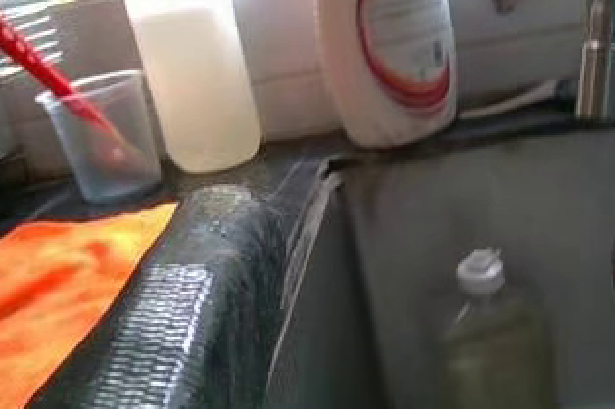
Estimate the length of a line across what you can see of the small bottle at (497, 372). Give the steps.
True size ≈ 7.3 cm
Edge pixels: (446, 374), (552, 370)
Size in the image = sqrt((552 - 446)^2 + (374 - 370)^2) = 106 px
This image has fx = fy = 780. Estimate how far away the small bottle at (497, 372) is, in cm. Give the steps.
Distance = focal length * true size / size in the image = 780 * 7.3 / 106 = 53.7 cm
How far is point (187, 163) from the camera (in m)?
0.543
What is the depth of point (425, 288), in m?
0.541
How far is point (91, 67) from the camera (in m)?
0.560
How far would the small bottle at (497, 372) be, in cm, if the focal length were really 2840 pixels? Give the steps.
Distance = focal length * true size / size in the image = 2840 * 7.3 / 106 = 195.6 cm
